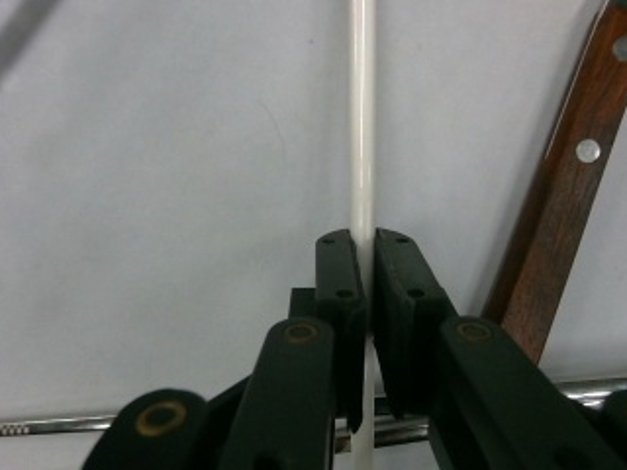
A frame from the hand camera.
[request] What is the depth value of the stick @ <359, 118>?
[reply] That's 11.3 centimeters.
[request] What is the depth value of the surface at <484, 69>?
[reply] That's 11.3 centimeters.
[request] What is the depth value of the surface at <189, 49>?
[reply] That's 11.5 centimeters.
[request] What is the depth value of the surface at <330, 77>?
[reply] That's 11.4 centimeters.
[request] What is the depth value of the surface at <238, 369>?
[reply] That's 11.8 centimeters.
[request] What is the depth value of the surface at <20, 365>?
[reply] That's 11.9 centimeters.
